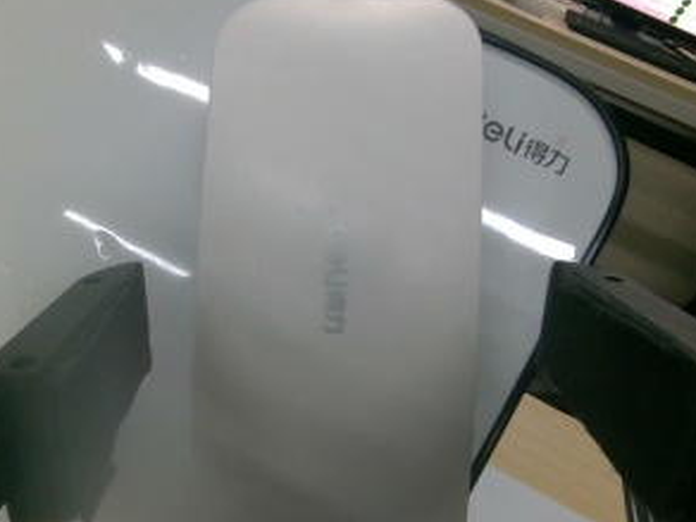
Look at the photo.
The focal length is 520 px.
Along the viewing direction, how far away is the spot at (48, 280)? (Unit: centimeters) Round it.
It's roughly 14 centimeters from the lens.
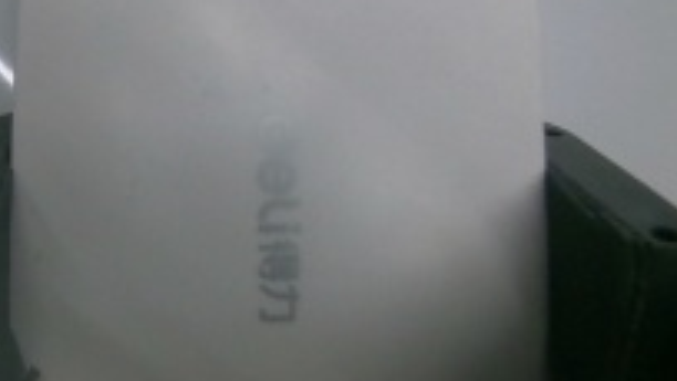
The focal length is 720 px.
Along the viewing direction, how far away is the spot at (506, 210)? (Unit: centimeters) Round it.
It's roughly 8 centimeters from the lens.
